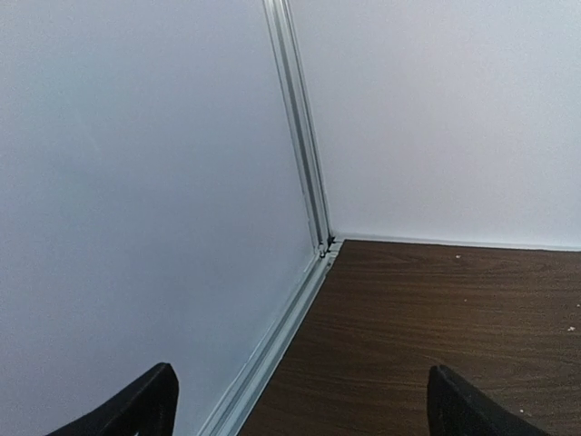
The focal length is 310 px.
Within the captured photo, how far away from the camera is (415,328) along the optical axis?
34.1 centimetres

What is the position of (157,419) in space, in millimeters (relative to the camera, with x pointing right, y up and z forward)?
(-46, -62, 78)

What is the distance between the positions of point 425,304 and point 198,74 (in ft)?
1.278

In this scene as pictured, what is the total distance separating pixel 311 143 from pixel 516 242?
0.394 meters

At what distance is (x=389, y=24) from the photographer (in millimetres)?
370

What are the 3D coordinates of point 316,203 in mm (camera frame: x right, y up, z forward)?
(32, 42, 550)

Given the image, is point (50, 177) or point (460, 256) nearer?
point (50, 177)

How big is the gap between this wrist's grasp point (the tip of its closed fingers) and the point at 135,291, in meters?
0.189

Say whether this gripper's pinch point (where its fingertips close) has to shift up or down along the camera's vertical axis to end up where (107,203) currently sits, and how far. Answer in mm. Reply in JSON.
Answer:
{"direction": "up", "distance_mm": 71}

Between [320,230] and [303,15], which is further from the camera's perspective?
[320,230]

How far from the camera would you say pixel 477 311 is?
335mm

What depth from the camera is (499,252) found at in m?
0.419

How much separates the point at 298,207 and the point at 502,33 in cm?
42.6

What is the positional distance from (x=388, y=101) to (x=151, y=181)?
0.361 meters

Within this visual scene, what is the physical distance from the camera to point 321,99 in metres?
0.472

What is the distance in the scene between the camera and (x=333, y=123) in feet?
1.594

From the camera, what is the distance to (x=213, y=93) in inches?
12.24

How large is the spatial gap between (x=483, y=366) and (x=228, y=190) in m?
0.349

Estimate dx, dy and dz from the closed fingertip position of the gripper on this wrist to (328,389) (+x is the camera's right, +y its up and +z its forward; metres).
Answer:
(0.031, -0.120, 0.202)

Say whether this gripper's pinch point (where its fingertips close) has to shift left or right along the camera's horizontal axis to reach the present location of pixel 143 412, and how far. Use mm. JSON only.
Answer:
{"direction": "left", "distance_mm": 46}

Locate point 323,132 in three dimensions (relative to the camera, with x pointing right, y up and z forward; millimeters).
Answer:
(43, 160, 499)

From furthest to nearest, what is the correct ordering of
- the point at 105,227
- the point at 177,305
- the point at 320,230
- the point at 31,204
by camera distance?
1. the point at 320,230
2. the point at 177,305
3. the point at 105,227
4. the point at 31,204

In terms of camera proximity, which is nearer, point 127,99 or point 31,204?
point 31,204

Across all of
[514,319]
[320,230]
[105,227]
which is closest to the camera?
[105,227]

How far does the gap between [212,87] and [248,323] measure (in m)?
0.283

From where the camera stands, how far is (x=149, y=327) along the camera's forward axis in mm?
232

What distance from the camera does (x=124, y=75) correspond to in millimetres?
206
